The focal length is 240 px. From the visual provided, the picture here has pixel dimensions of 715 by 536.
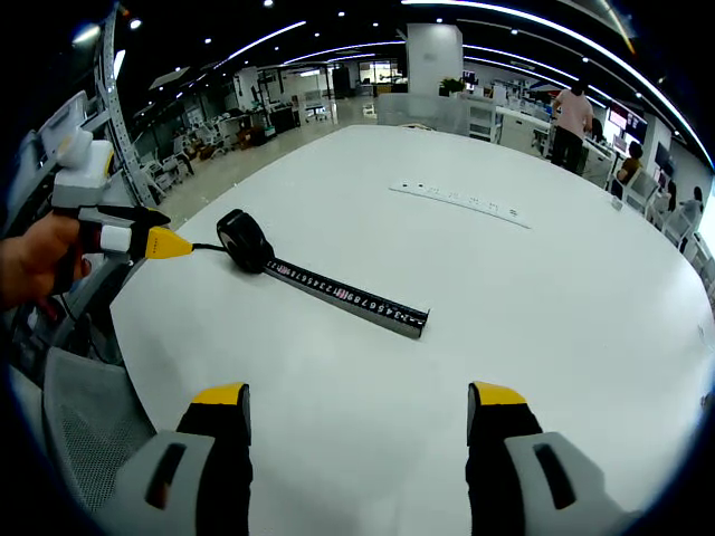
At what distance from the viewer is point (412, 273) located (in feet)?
0.988

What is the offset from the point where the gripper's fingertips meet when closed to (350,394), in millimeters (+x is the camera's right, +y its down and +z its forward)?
(-16, 52, 78)

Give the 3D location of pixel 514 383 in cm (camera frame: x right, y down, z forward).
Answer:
(15.6, 11.3, 18.9)

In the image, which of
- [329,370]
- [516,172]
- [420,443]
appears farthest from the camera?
[516,172]

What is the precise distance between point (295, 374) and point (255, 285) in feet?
0.488

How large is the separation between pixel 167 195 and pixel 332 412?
4.702 metres

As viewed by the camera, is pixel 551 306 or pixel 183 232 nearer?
pixel 551 306

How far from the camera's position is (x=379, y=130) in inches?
32.97

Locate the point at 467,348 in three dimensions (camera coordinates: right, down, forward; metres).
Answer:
(0.110, 0.079, 0.224)

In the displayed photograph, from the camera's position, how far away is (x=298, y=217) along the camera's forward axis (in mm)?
414

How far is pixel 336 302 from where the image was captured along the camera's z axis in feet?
0.888

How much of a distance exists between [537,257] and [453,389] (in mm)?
261

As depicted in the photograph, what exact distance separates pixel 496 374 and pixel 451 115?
41.99 inches

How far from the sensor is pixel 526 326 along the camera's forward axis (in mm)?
230

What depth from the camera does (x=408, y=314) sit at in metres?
0.241

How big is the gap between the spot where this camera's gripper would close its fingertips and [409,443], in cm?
10.4

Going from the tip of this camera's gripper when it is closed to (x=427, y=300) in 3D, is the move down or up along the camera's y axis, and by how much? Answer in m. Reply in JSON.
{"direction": "up", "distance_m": 0.031}

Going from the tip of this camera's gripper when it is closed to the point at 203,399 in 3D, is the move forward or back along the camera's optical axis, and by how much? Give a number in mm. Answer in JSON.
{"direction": "back", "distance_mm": 48}

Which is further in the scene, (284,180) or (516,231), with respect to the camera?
(284,180)

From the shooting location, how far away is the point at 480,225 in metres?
0.363

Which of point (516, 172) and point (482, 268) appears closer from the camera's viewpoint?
point (482, 268)

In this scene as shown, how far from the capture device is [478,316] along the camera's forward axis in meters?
0.248

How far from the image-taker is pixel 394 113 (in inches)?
35.96

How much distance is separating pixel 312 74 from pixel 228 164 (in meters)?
3.346

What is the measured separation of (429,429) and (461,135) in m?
1.092

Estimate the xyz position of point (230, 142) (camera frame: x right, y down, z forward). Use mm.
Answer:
(-2917, -2915, 4013)

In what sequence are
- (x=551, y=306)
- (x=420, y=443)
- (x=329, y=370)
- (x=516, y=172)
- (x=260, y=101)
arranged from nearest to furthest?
(x=420, y=443) → (x=329, y=370) → (x=551, y=306) → (x=516, y=172) → (x=260, y=101)
